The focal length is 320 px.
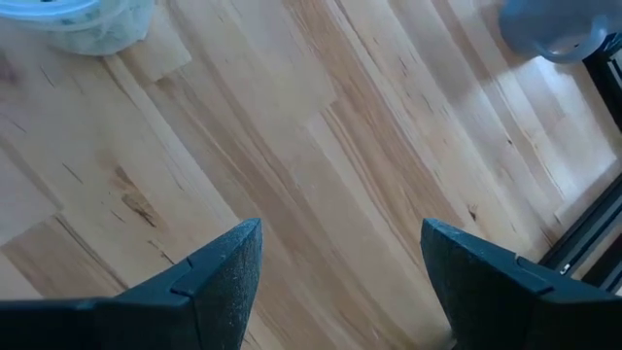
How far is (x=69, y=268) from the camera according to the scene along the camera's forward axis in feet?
0.704

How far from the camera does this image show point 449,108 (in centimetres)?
30.9

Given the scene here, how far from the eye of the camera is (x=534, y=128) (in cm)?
33.9

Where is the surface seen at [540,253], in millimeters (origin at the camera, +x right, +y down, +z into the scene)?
(240, 83, 335)

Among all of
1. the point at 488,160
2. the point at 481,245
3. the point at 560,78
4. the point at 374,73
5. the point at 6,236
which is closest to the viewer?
the point at 481,245

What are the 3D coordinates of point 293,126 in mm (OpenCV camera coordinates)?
(-19, -41, 263)

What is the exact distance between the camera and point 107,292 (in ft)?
0.723

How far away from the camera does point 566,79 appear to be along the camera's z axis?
0.355m

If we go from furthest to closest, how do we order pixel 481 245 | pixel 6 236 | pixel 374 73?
pixel 374 73 → pixel 6 236 → pixel 481 245

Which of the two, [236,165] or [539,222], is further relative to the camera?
[539,222]

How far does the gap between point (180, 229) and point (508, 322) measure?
0.221 metres

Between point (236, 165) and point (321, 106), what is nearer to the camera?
point (236, 165)

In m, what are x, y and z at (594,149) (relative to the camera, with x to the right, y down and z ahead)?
(0.324, -0.031, 0.364)

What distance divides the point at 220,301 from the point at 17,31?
26.1cm

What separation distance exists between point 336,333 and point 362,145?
0.163 m

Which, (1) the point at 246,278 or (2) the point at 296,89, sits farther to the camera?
(2) the point at 296,89

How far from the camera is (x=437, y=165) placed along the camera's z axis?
0.302m

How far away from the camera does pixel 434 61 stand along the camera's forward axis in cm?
30.6

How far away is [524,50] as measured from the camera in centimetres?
32.1

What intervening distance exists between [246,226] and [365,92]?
215mm

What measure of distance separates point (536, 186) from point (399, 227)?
0.565 ft

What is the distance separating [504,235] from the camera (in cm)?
32.2

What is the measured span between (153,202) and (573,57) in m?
0.357
